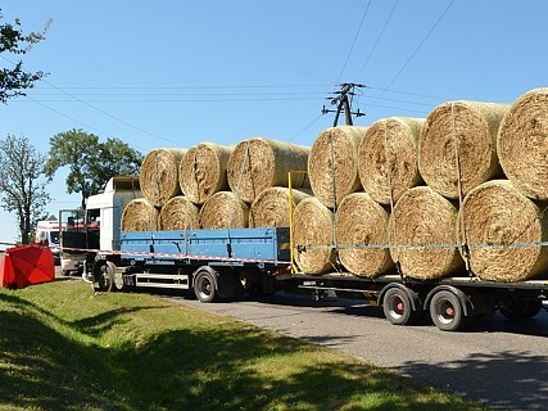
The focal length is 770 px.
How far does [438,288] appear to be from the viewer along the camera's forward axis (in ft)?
40.0

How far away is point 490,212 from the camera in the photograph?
11.1 meters

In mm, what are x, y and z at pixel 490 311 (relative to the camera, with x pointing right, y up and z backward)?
(3427, -1678, -11956)

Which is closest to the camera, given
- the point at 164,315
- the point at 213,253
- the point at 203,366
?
the point at 203,366

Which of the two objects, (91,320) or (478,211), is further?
(91,320)

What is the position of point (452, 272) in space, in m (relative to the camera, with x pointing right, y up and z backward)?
(2.85, -1.08, -12.13)

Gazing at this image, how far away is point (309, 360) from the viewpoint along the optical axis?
9.34 meters

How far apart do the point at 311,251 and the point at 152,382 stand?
18.0 ft

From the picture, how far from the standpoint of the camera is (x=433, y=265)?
12142 mm

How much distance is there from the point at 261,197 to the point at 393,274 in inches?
184

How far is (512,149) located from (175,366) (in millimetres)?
5621

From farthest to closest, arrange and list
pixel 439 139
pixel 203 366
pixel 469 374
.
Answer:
pixel 439 139, pixel 203 366, pixel 469 374

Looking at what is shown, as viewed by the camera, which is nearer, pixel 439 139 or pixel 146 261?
pixel 439 139

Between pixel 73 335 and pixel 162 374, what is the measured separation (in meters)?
4.38

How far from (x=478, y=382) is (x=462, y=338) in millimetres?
3196

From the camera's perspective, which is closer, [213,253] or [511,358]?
[511,358]

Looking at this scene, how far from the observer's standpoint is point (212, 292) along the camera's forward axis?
1844 centimetres

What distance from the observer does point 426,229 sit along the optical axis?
12.2 meters

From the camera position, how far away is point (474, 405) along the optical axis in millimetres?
6875

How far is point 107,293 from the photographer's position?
827 inches

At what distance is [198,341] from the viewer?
38.7ft

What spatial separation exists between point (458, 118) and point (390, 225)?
7.47 feet

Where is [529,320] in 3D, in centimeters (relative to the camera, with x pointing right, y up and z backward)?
(452, -204, -1334)
